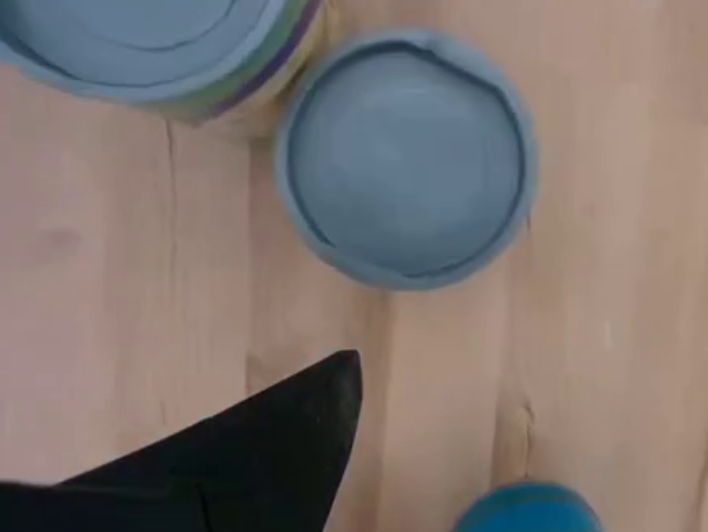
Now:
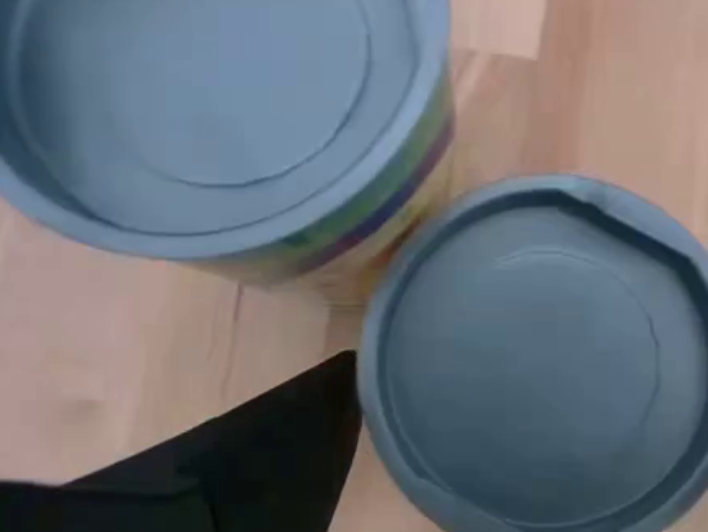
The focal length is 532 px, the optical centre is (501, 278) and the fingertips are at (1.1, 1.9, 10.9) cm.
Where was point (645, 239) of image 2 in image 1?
[468, 75]
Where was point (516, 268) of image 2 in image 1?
[382, 103]
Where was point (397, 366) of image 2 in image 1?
[303, 176]
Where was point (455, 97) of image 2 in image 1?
out of view
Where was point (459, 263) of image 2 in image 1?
[340, 98]
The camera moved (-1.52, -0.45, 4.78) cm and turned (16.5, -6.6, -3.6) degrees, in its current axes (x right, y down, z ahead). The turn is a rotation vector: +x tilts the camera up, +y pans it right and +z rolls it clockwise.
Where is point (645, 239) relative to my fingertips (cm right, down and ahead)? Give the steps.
In image 1: (468, 75)
Lens distortion: small
Without the rotation = (468, 75) rotated by (-16.5, 6.6, 3.6) degrees = (537, 238)
Disparity in x = 537 - 645 = -108 px
Pixels from centre = 537 - 501 = 36 px
Depth = (focal length * move right - pixels from centre * move ahead) / disparity = (532 * (-1.52) - 36 * 4.78) / (-108) = (-808.64 - 172.08) / (-108) = -980.72 / (-108) = 9.1 cm
Right of the camera = (x - centre x) * depth / focal length = (645 - 501) * 9.1 / 532 = 2.5 cm
Down from the camera = (y - centre y) * depth / focal length = (239 - 278) * 9.1 / 532 = -0.7 cm
From the fingertips = (right, down, depth) - fingertips = (2.5, -0.7, 9.1) - (1.1, 1.9, 10.9) = (1.4, -2.6, -1.8) cm
Would the fingertips close on that exact spot? no
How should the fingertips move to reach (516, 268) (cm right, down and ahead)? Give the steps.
In image 1: (382, 103)
Lens distortion: small
Without the rotation = (382, 103) rotated by (-16.5, 6.6, 3.6) degrees = (455, 259)
Disparity in x = 455 - 516 = -61 px
Pixels from centre = 455 - 501 = -46 px
Depth = (focal length * move right - pixels from centre * move ahead) / disparity = (532 * (-1.52) - (-46) * 4.78) / (-61) = (-808.64 - (-219.88)) / (-61) = -588.76 / (-61) = 9.7 cm
Right of the camera = (x - centre x) * depth / focal length = (516 - 501) * 9.7 / 532 = 0.3 cm
Down from the camera = (y - centre y) * depth / focal length = (268 - 278) * 9.7 / 532 = -0.2 cm
From the fingertips = (right, down, depth) - fingertips = (0.3, -0.2, 9.7) - (1.1, 1.9, 10.9) = (-0.8, -2.1, -1.2) cm
Would the fingertips close on that exact spot? no
